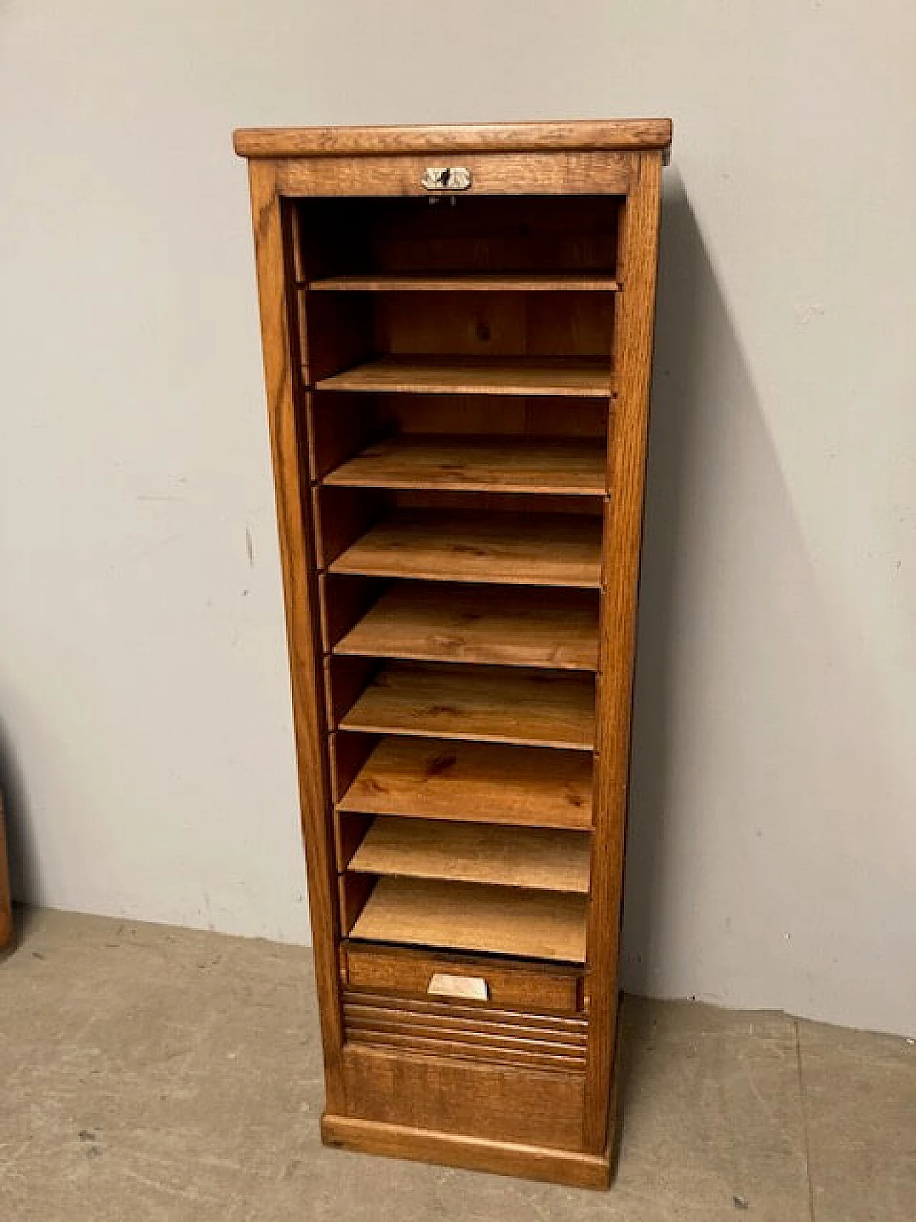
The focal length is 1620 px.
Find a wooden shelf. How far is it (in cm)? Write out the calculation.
Position in the image: (469, 283)
Opposite edges: (305, 286), (618, 283)
Size in the image = √((618 − 305)² + (286 − 283)²) = 313 px
Real size ≈ 36.0 cm
Depth = focal length × real size / size in the image = 1620 × 36.0 / 313 = 186.3 cm
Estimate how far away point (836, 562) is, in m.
2.26
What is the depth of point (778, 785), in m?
2.41
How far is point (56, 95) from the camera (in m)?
2.29
